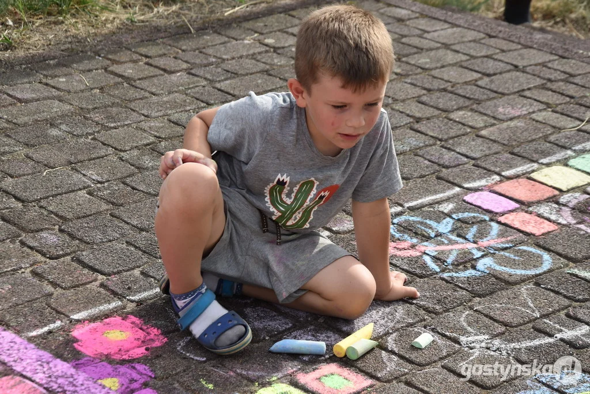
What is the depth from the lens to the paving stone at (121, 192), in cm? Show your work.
Edge pixels: (86, 191), (149, 196)
Real size across the line of sight ≈ 27.0 cm
Size in pixels = √((149 − 86)² + (196 − 191)²) = 63 px
Focal length ≈ 1360 px
Depth = focal length × real size ÷ size in pixels = 1360 × 27.0 ÷ 63 = 582.9 cm
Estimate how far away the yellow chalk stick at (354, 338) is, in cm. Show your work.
Edge pixels: (333, 353), (373, 326)
Real size across the line of sight ≈ 15.4 cm
Size in pixels = √((373 − 333)² + (353 − 326)²) = 48 px
Depth = focal length × real size ÷ size in pixels = 1360 × 15.4 ÷ 48 = 436.3 cm
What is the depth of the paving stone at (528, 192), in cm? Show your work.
Edge pixels: (490, 188), (558, 193)
Real size across the line of sight ≈ 31.6 cm
Size in pixels = √((558 − 490)² + (193 − 188)²) = 68 px
Depth = focal length × real size ÷ size in pixels = 1360 × 31.6 ÷ 68 = 632.0 cm
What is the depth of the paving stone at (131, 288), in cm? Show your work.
Edge pixels: (109, 277), (157, 296)
Real size across the line of sight ≈ 18.3 cm
Size in pixels = √((157 − 109)² + (296 − 277)²) = 52 px
Depth = focal length × real size ÷ size in pixels = 1360 × 18.3 ÷ 52 = 478.6 cm
